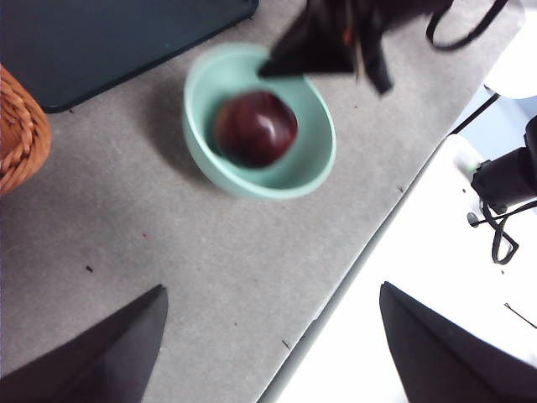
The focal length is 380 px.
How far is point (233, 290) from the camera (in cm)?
30.4
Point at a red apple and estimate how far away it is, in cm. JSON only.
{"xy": [256, 128], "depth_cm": 28.8}
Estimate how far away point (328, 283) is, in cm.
34.5
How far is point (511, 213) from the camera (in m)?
0.48
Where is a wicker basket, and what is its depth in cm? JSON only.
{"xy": [25, 129], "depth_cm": 21.5}
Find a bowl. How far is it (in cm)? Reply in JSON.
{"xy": [224, 71], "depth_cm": 31.3}
